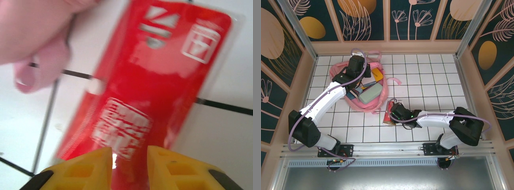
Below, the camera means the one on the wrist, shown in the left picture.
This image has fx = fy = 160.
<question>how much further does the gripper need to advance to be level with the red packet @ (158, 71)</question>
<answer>41 millimetres</answer>
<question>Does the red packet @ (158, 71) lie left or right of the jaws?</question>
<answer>right</answer>
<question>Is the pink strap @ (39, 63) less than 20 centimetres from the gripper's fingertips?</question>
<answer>yes</answer>
